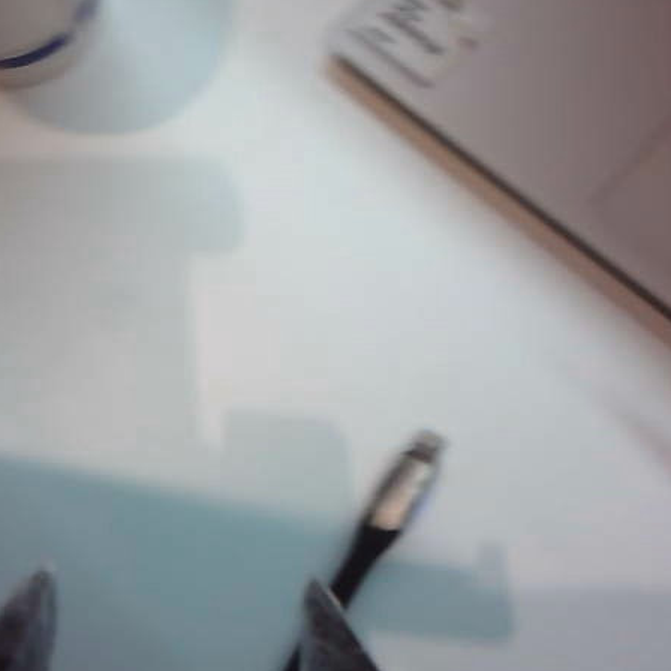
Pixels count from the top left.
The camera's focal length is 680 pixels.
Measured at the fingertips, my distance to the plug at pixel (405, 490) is 3.6 inches.
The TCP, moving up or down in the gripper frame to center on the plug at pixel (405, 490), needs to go 1.8 inches down.
